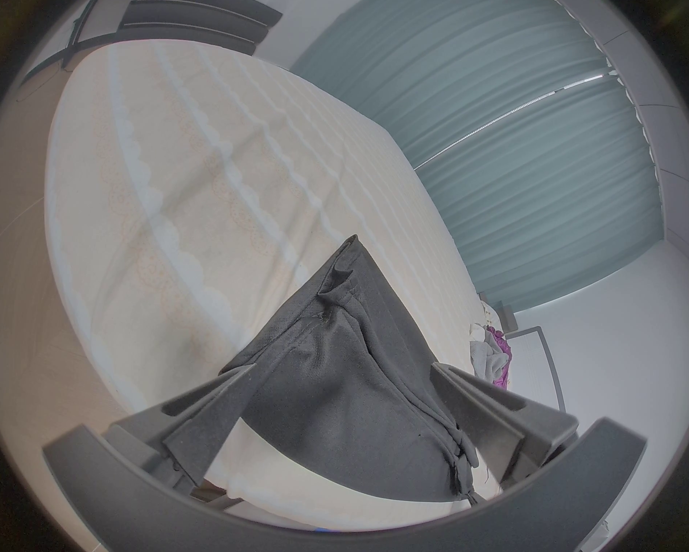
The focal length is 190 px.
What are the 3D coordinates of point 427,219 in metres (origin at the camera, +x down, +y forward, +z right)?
(-0.223, 0.692, 0.329)

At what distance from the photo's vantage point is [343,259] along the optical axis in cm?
19.0

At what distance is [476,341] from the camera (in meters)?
0.557

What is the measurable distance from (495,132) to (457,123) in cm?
29.8

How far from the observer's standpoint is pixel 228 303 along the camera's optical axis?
10.7 cm

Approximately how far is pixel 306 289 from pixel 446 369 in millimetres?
119

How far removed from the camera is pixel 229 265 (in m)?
0.117

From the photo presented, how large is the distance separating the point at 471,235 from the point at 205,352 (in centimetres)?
181.0

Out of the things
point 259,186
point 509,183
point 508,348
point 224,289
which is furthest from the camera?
point 509,183

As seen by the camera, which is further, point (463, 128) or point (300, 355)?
point (463, 128)

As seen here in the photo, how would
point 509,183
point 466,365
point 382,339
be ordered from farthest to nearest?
point 509,183
point 466,365
point 382,339

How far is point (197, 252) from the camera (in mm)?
101

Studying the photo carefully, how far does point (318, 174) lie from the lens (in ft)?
0.771

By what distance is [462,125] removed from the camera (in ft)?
3.371

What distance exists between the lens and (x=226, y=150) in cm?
13.7

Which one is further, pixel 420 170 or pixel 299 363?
pixel 420 170

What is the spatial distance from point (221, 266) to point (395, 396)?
19.8cm

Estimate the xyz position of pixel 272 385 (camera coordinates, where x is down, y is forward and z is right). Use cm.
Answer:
(6.7, 10.1, -4.4)

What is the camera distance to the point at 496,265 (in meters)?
1.416

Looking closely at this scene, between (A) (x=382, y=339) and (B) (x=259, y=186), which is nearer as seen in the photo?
(B) (x=259, y=186)

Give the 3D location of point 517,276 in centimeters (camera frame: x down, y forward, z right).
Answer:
(0.0, 135.0, 158.9)

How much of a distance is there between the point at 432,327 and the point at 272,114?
448 millimetres

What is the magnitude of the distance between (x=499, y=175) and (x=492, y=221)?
1.216 ft
